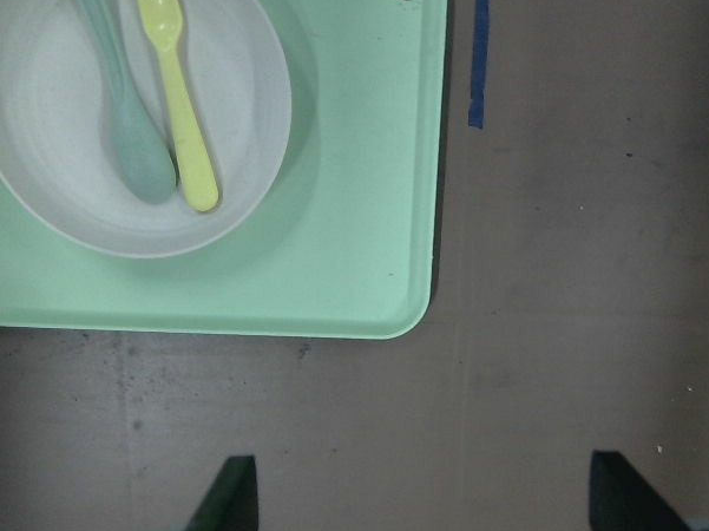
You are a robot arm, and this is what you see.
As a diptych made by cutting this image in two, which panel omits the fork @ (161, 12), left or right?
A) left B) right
B)
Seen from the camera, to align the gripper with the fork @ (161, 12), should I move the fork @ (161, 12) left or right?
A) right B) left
A)
